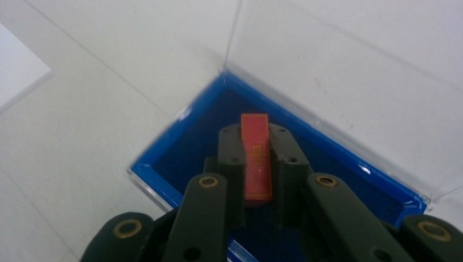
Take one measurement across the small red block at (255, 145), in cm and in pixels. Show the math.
True size ~ 3.6 cm
Edges: (254, 113), (258, 205)
Apparent size = sqrt((258 - 254)**2 + (205 - 113)**2) = 92 px
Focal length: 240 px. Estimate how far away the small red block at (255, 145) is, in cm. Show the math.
Depth = focal length * true size / apparent size = 240 * 3.6 / 92 = 9.4 cm
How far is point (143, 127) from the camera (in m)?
0.156
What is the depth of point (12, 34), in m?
0.190
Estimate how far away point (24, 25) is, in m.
0.194
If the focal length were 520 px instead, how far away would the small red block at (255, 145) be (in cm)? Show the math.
Depth = focal length * true size / apparent size = 520 * 3.6 / 92 = 20.3 cm
